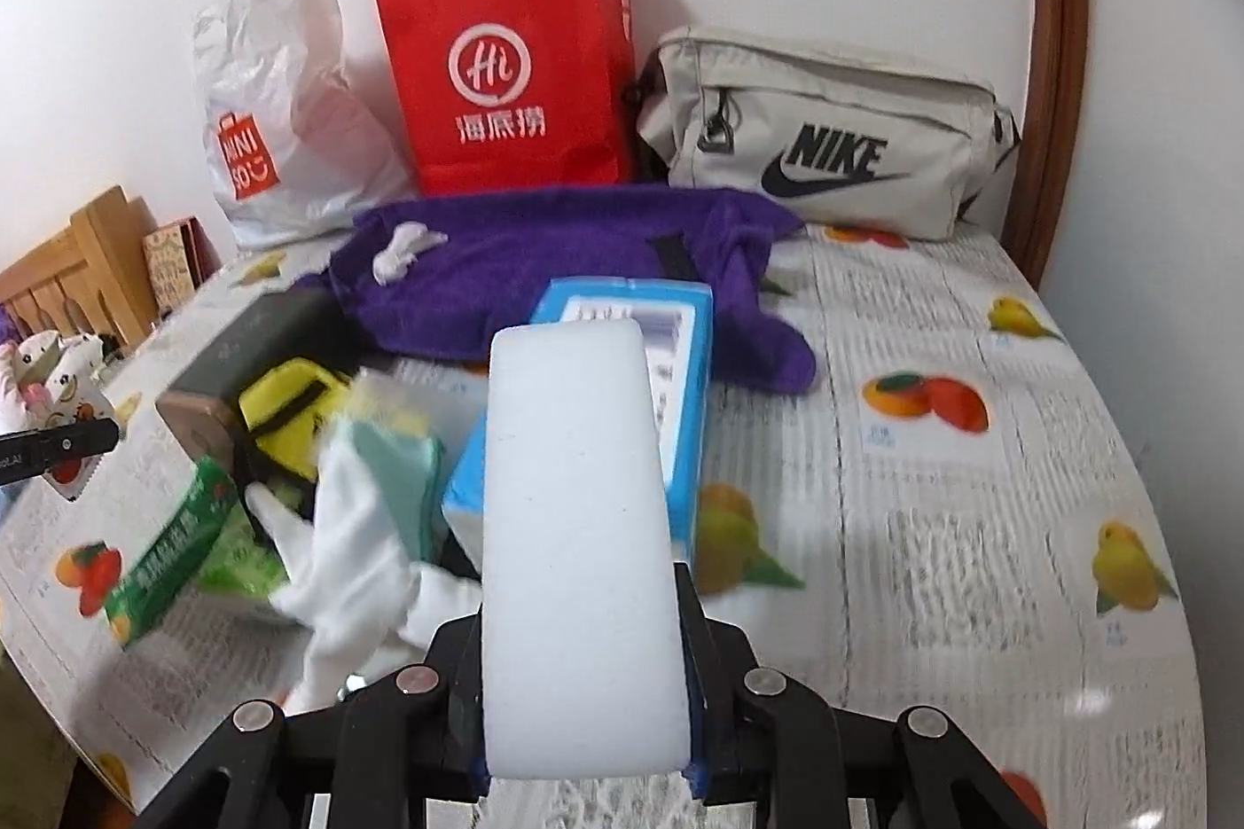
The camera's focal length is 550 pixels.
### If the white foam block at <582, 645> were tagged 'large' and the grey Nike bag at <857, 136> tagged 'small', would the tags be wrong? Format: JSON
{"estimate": "yes"}

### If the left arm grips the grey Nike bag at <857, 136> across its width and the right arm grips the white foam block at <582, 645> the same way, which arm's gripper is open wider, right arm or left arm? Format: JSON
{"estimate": "left arm"}

